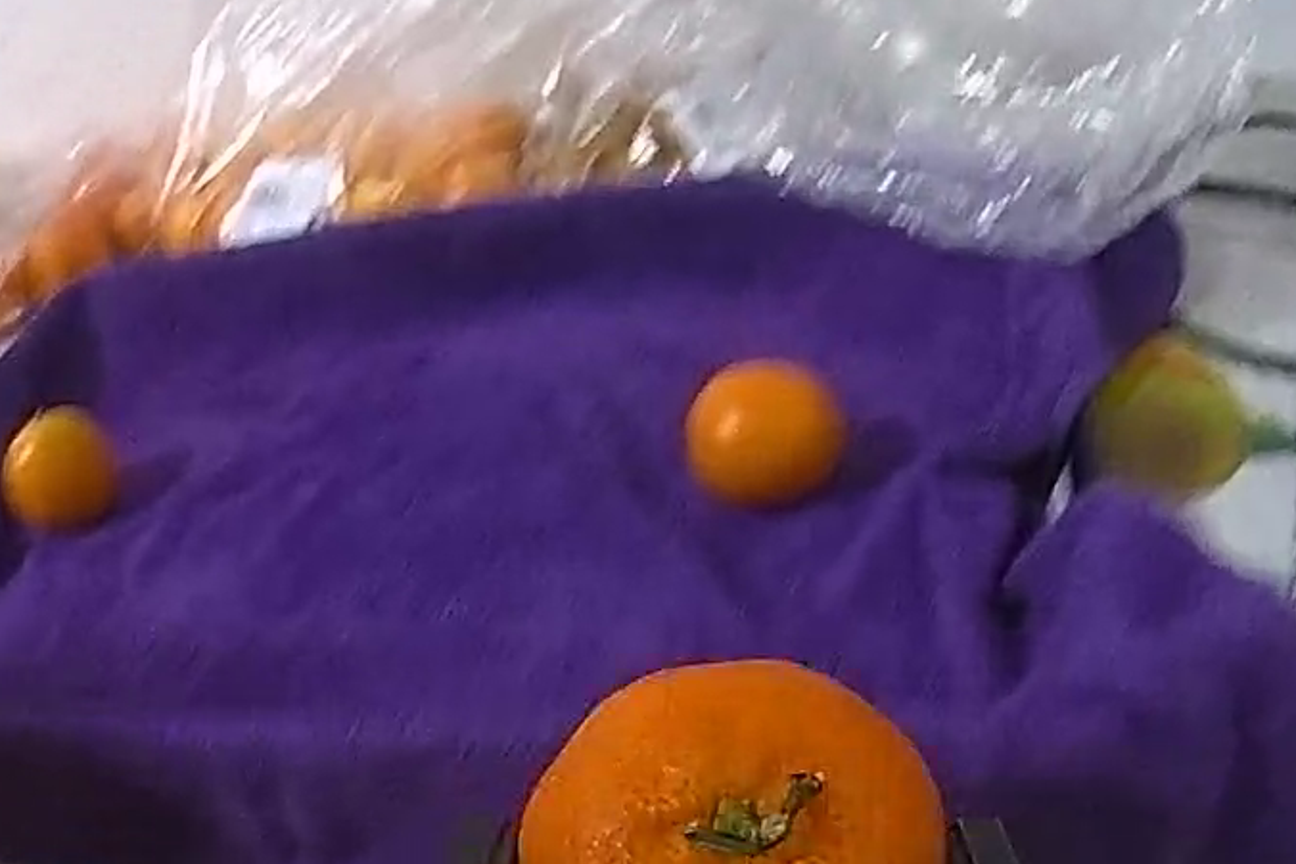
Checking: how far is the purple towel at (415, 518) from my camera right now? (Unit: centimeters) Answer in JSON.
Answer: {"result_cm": 28.5}
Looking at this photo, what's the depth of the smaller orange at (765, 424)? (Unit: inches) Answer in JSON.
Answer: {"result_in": 9.9}
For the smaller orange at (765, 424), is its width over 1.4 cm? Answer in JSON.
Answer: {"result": true}
